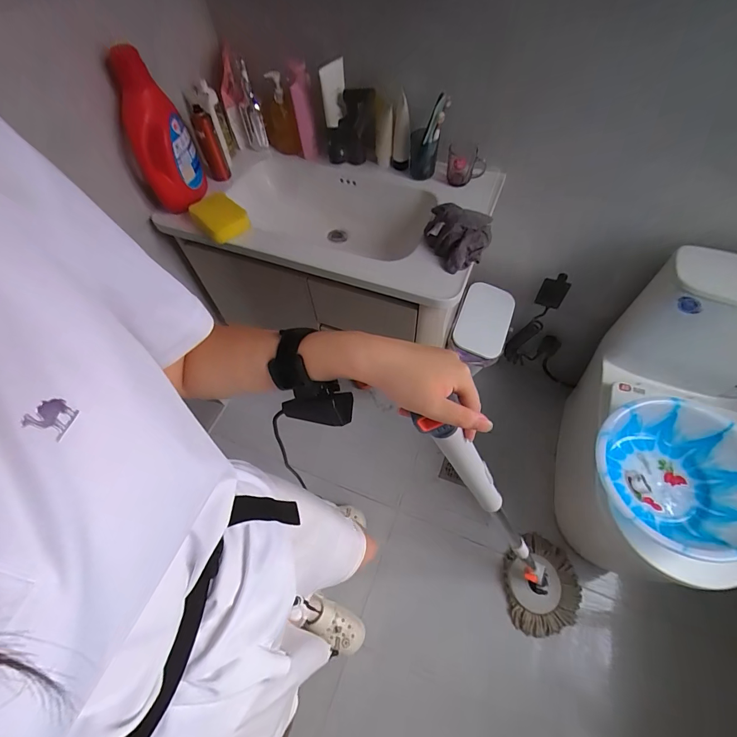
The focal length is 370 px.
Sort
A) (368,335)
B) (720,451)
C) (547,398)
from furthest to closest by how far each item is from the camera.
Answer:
(547,398), (720,451), (368,335)

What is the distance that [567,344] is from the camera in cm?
124.7

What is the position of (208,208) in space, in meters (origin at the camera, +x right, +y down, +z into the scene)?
(-0.353, -0.352, 0.814)

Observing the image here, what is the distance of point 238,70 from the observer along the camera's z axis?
0.841 meters

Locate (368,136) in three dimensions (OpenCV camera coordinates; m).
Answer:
(0.001, -0.559, 0.891)

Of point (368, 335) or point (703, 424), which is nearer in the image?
point (368, 335)

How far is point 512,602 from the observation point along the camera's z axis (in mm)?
1061

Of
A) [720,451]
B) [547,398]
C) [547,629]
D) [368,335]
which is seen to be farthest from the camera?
[547,398]

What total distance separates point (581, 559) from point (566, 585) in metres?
0.116

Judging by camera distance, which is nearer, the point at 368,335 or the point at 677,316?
the point at 368,335

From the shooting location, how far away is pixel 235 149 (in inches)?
38.30

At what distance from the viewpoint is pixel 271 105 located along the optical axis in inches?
34.95

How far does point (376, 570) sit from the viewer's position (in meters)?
1.171

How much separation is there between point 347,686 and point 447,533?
1.643 feet

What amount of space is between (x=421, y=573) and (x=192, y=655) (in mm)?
1015

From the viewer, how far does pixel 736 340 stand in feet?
2.689

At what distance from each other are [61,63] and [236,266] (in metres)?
0.456

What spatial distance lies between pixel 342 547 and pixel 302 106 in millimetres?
934

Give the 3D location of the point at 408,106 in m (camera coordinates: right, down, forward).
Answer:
(0.087, -0.565, 0.796)

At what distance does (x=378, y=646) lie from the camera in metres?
1.087

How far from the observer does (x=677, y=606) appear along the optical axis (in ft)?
3.975

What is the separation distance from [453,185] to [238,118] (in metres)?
0.564

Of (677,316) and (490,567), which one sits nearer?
(677,316)
